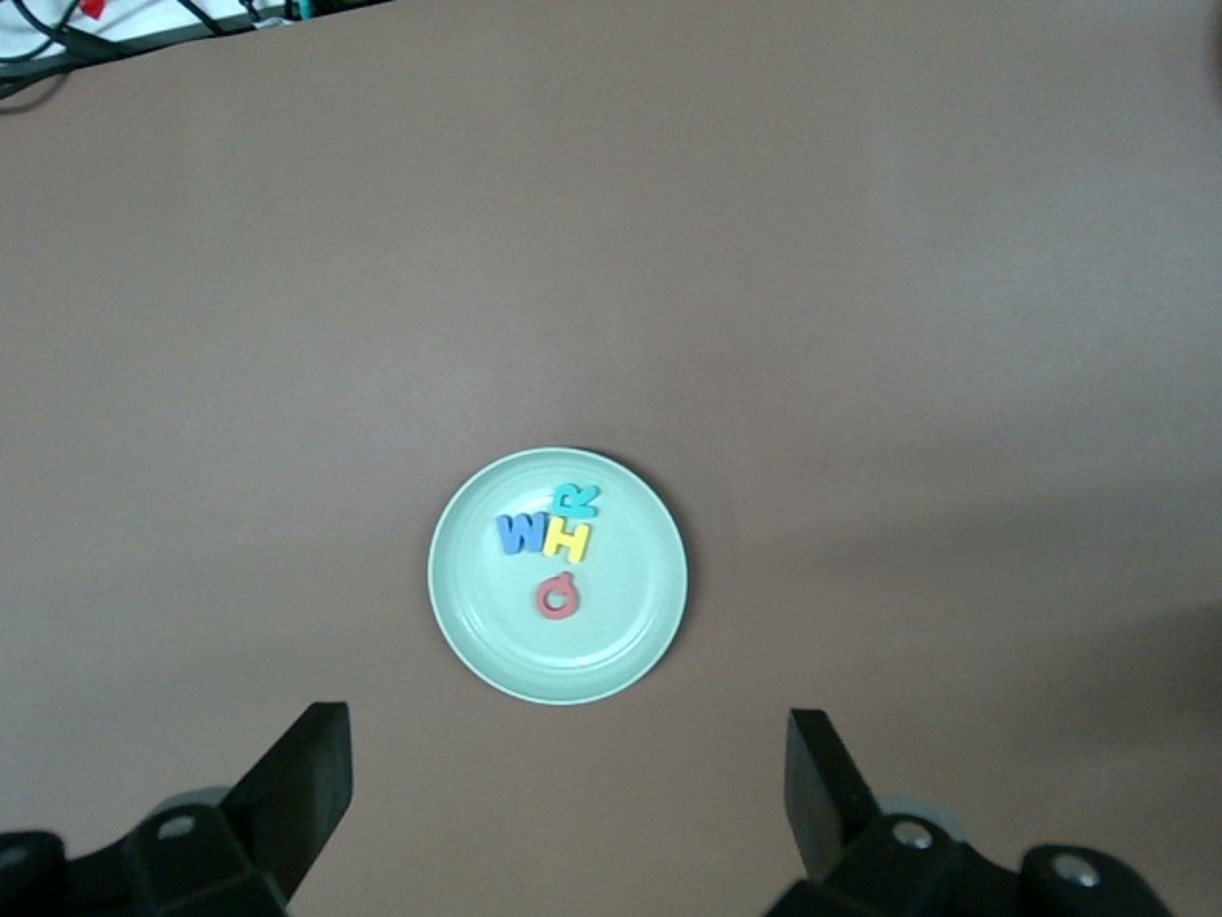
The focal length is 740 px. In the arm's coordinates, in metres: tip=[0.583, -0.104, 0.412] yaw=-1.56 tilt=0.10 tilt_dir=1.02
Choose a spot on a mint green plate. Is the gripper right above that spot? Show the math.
Mint green plate: pixel (558, 658)
Going straight down, the gripper lands at: (649, 526)
Error right in the image ≈ -0.076 m
Error up in the image ≈ -0.106 m
Image right, in the arm's axes = (cos(yaw), sin(yaw)) = (cos(-1.56), sin(-1.56)) = (0.011, -1.000)
Image up, in the arm's axes = (-sin(yaw), cos(yaw)) = (1.000, 0.011)
Move = error right · image right + error up · image up = -0.076 · (0.011, -1.000) + (-0.106) · (1.000, 0.011) = (-0.107, 0.075) m
New position = tip + move = (0.583, -0.104) + (-0.107, 0.075) = (0.476, -0.029) m
Distance to move = √((-0.107)² + 0.075²) = 0.131 m
Lined up (within 0.02 m)? 0.131 ≥ 0.02, so no
